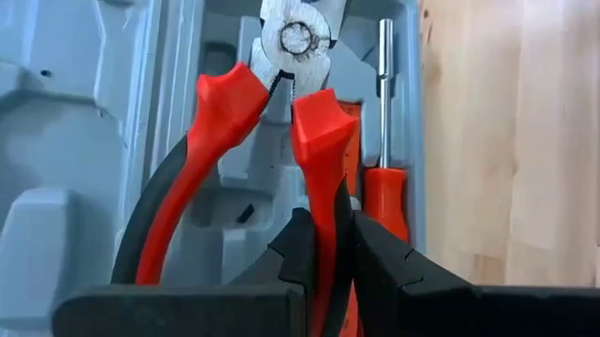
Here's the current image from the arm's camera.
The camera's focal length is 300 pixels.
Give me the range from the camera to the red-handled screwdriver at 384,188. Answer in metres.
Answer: 0.152 m.
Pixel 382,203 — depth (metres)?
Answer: 0.151 m.
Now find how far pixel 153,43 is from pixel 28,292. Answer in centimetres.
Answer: 10.6 cm.
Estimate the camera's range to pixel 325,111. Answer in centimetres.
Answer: 8.6 cm.
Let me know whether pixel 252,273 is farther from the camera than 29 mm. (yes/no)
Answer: Yes.
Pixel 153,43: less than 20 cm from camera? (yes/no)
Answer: Yes.
